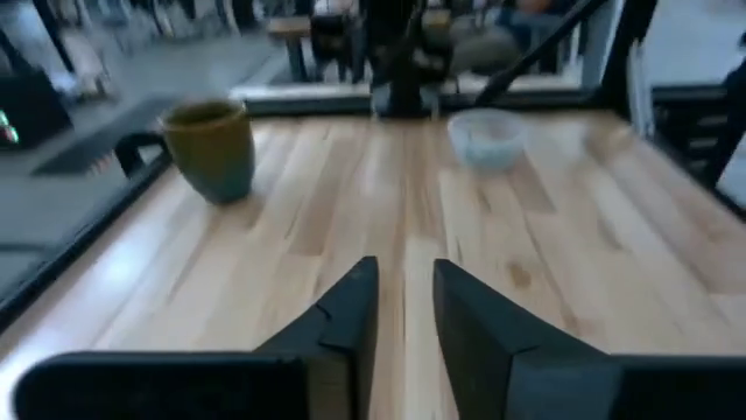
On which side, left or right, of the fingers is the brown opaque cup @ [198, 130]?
left

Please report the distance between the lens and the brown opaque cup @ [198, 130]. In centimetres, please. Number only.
42.2

